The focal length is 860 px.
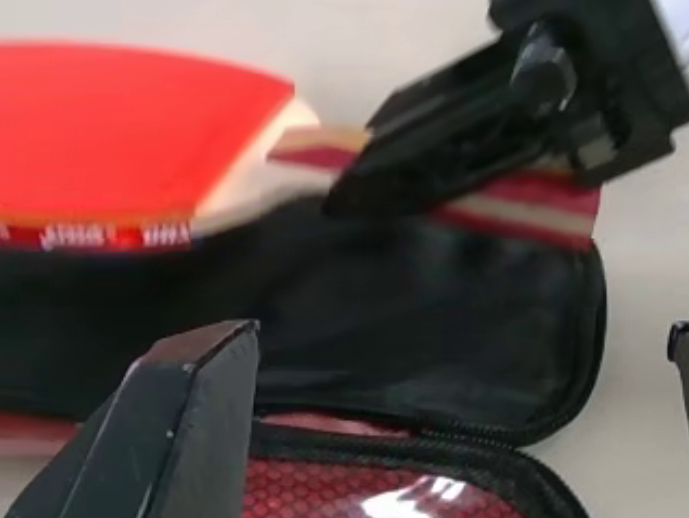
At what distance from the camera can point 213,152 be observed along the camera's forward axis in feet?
0.846

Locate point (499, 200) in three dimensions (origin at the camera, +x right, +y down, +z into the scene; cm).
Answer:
(4.6, -1.7, 25.4)

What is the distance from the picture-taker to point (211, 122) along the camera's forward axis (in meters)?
0.274

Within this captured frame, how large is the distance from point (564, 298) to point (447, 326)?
1.56 inches

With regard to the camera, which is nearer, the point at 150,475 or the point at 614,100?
the point at 150,475

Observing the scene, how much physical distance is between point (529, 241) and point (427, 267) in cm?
3.6

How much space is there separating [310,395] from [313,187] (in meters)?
0.061

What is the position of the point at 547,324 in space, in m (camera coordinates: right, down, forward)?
(0.063, 0.020, 0.264)

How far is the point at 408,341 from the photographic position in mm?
263

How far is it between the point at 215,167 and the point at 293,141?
0.028 meters

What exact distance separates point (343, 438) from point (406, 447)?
0.017 meters

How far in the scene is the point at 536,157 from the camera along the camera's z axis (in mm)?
230

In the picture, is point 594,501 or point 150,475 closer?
point 150,475

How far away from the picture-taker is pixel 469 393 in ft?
0.807

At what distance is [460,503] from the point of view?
0.221m

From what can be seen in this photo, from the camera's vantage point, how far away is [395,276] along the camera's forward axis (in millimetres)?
282

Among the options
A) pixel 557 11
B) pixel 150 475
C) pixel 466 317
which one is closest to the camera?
pixel 150 475

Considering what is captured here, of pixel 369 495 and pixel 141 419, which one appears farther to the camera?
pixel 369 495

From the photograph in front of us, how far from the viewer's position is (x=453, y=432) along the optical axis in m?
0.236

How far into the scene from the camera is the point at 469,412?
0.791ft

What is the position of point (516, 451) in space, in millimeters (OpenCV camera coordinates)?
(47, 52, 229)

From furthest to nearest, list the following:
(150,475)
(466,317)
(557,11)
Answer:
(466,317), (557,11), (150,475)

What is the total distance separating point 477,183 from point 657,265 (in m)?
0.085
